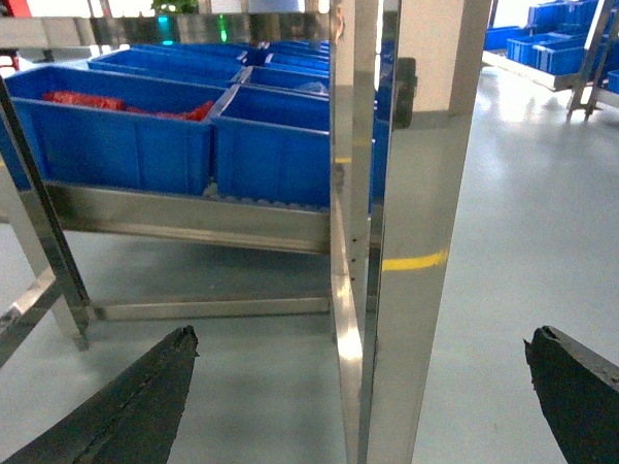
### How much deeper does the spot at pixel (171, 164) sit in the image than the spot at pixel (3, 160)?
Options: 11 cm | 18 cm | 30 cm | 6 cm
18 cm

### What's the depth of the spot at pixel (193, 138) in this frame?
Options: 86 cm | 184 cm
86 cm

### Estimate, in the real 3D scene, the distance from the spot at pixel (3, 160) to the spot at pixel (69, 359).
Options: 44 cm | 26 cm
44 cm

